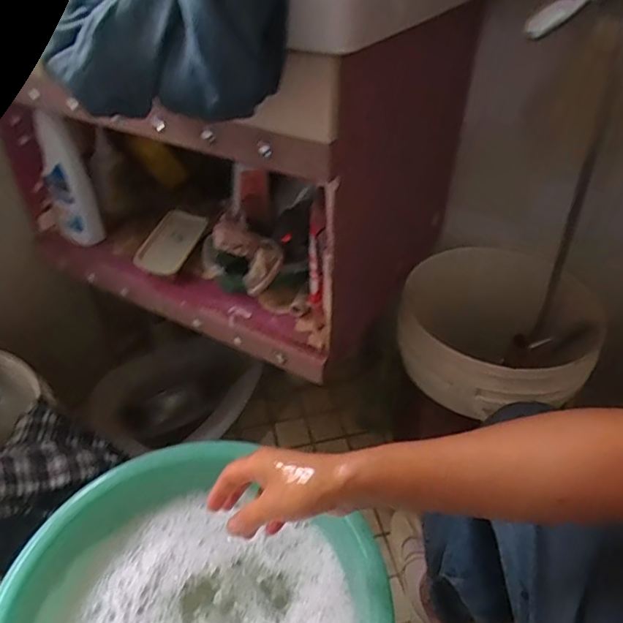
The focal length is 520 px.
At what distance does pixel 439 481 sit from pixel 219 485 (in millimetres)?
193

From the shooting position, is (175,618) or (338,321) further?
(338,321)

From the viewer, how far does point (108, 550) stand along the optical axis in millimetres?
570

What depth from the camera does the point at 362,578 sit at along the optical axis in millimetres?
517

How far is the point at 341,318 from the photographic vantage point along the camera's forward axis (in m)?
1.09

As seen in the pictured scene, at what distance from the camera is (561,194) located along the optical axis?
87.4 cm

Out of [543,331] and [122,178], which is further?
[122,178]

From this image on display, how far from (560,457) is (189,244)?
627mm

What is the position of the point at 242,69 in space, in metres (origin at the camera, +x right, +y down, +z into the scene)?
(-0.050, -0.176, 0.380)

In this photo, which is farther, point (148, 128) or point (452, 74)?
point (452, 74)

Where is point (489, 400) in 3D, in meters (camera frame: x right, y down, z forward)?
(0.253, 0.126, 0.742)

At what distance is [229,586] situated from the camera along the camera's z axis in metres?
0.55

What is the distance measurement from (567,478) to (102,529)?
0.47 metres

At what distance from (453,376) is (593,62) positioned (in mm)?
451

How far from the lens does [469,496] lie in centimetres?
37.2

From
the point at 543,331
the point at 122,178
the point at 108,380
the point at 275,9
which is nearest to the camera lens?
the point at 275,9

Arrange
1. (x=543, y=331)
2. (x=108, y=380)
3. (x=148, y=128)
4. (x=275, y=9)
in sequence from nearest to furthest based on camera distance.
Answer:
(x=275, y=9) < (x=148, y=128) < (x=543, y=331) < (x=108, y=380)

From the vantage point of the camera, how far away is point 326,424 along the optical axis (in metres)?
1.06

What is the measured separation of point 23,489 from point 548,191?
869 millimetres

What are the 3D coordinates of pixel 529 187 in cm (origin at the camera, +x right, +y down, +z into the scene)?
(36.7, -20.9, 88.2)

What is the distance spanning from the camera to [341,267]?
1010mm

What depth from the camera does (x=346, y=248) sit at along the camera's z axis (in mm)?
977

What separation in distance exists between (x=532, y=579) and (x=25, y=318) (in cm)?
116.6
